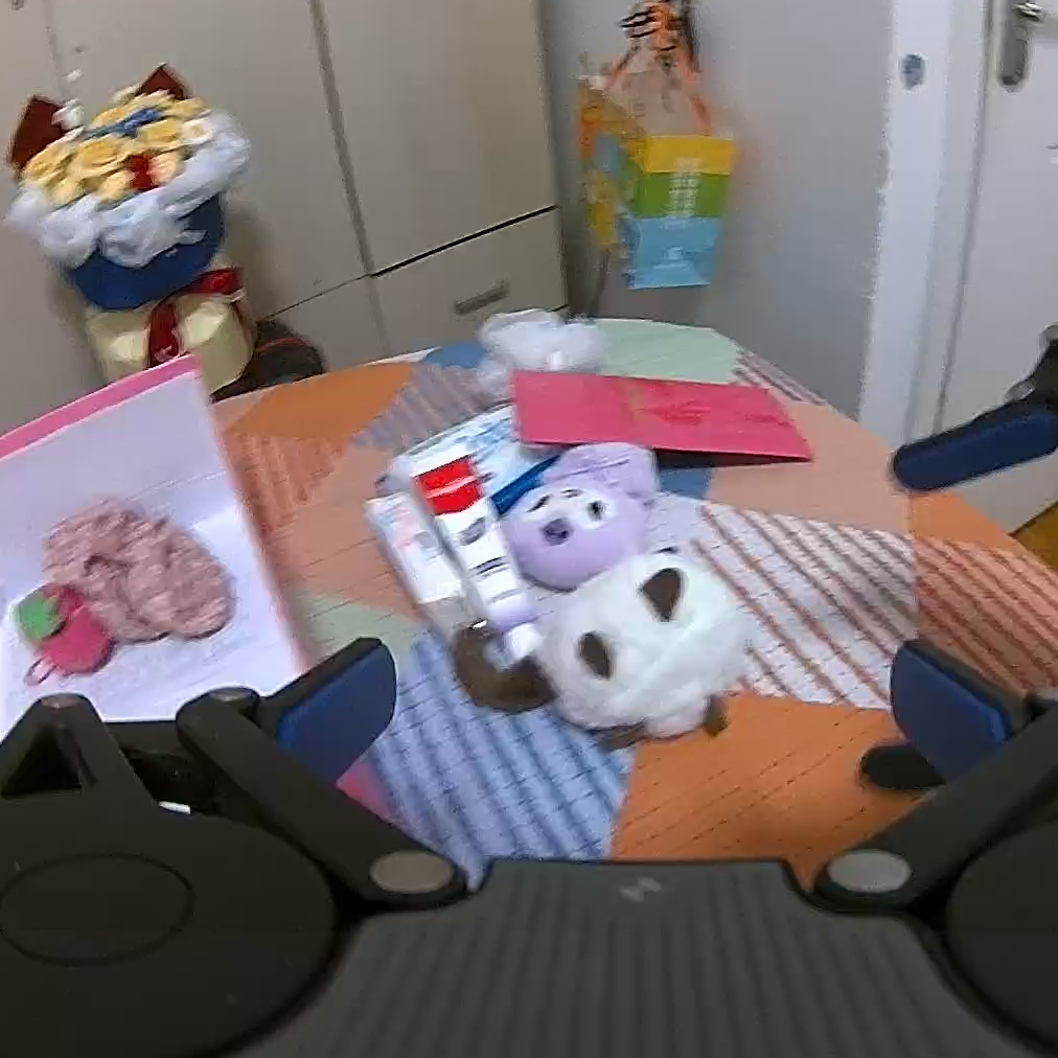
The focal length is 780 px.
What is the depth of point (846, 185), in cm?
76.6
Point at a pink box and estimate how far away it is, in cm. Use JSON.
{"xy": [20, 477], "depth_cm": 34.7}
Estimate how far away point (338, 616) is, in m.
0.388
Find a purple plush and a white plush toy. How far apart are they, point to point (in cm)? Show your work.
Purple plush: pixel (583, 520), depth ≈ 38.9 cm
White plush toy: pixel (641, 651), depth ≈ 29.4 cm
Difference in the image plane ≈ 5.2 cm
Depth difference = 38.9 - 29.4 = 9.5 cm
Straight-line distance = √(difference in the image plane² + depth difference²) = √(5.2² + 9.5²) = 10.8 cm
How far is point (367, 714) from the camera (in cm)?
12.9
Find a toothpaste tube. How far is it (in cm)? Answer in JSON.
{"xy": [450, 496], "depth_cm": 40.5}
